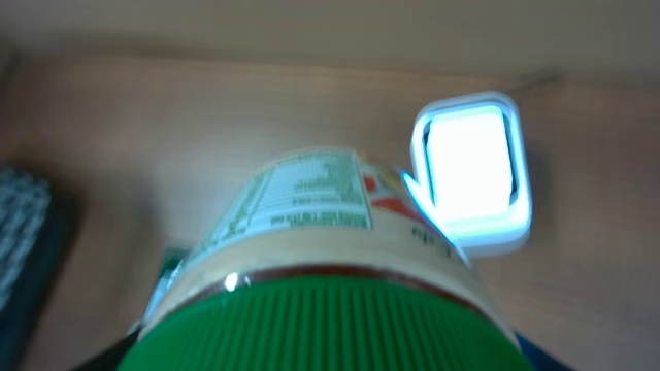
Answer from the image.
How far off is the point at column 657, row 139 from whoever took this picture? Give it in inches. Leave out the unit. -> 12.9
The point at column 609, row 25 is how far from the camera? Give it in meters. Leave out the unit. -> 0.294
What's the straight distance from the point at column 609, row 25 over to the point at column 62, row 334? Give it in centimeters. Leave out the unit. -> 69.6
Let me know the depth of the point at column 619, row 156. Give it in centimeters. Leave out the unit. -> 33.2
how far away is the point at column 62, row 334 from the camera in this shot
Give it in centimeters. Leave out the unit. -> 43.0
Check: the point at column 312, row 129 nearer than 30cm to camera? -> No
